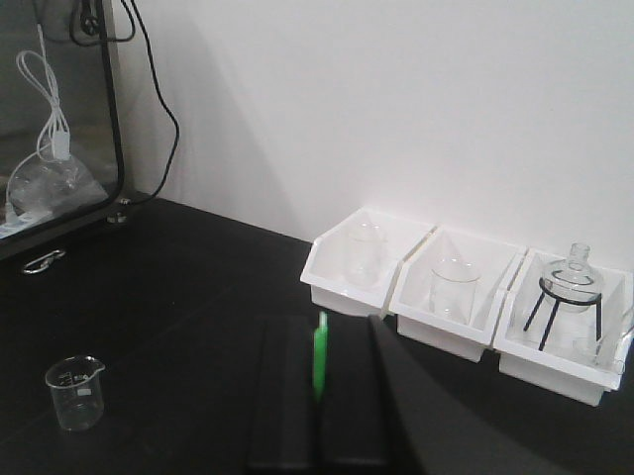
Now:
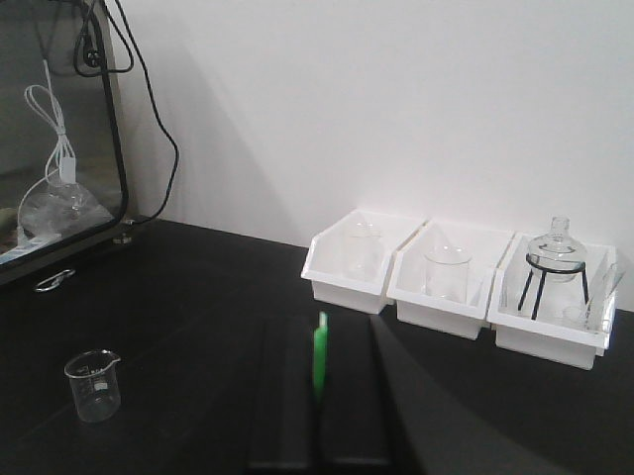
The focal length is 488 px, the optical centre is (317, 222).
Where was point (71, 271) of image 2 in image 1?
[61, 252]
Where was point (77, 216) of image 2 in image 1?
[71, 191]
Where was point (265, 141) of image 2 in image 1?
[272, 126]
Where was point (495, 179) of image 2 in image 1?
[513, 191]
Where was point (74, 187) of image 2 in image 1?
[68, 162]
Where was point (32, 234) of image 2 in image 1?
[21, 210]
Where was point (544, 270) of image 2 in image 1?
[557, 299]
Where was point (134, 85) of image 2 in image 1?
[134, 53]
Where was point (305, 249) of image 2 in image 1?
[306, 245]
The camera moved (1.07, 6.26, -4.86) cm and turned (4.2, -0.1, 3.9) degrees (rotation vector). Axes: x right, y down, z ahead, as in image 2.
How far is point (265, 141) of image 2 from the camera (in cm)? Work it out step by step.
Same point in image 1: (272, 126)
Lens distortion: small
Without the rotation = (272, 126) rotated by (-4.2, 0.1, -3.9) degrees = (268, 166)
Disparity in y = 166 - 141 = 25 px
Pixels from centre = 166 - 222 = -56 px
Depth = (focal length × move down - pixels from centre × move ahead) / disparity = (488 × 6.26 - (-56) × (-4.86)) / 25 = (3054.88 - 272.16) / 25 = 2782.72 / 25 = 111.3 cm
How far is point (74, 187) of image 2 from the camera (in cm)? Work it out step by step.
Same point in image 1: (68, 162)
Lens distortion: small
Without the rotation = (68, 162) rotated by (-4.2, 0.1, -3.9) degrees = (68, 215)
Disparity in y = 215 - 187 = 28 px
Pixels from centre = 215 - 222 = -7 px
Depth = (focal length × move down - pixels from centre × move ahead) / disparity = (488 × 6.26 - (-7) × (-4.86)) / 28 = (3054.88 - 34.02) / 28 = 3020.86 / 28 = 107.9 cm
